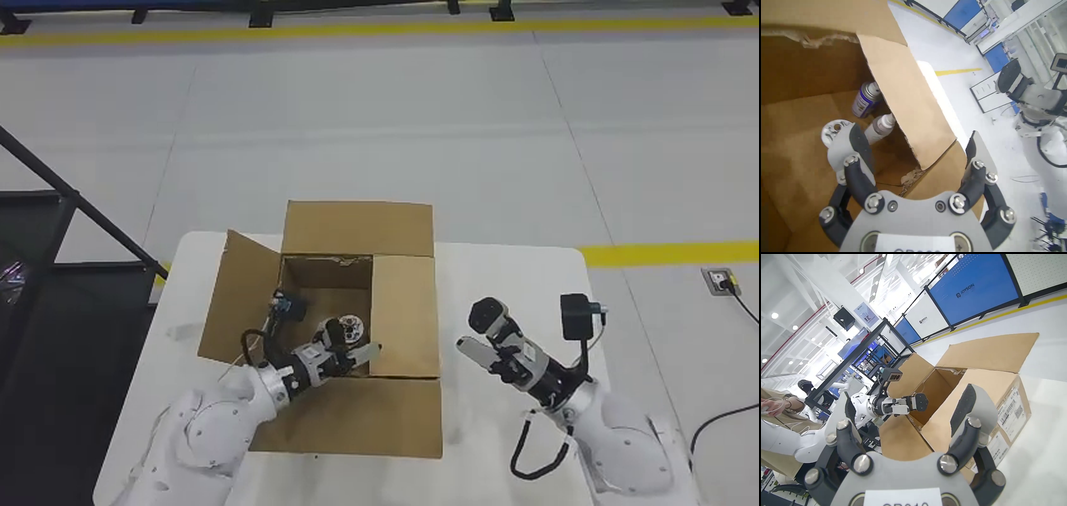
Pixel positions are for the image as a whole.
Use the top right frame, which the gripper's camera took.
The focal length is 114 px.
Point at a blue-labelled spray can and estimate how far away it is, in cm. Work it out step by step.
Pixel: (866, 99)
Edge pixels: (858, 92), (874, 106)
Size in pixels = √((874 − 858)² + (106 − 92)²) = 21 px
True size ≈ 4.0 cm
Distance from the camera = focal length × true size / size in pixels = 114 × 4.0 / 21 = 21.7 cm
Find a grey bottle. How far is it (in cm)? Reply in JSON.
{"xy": [879, 129], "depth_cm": 20.2}
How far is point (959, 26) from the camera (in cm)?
356.5
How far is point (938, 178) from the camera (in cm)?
17.2
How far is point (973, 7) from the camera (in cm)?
303.1
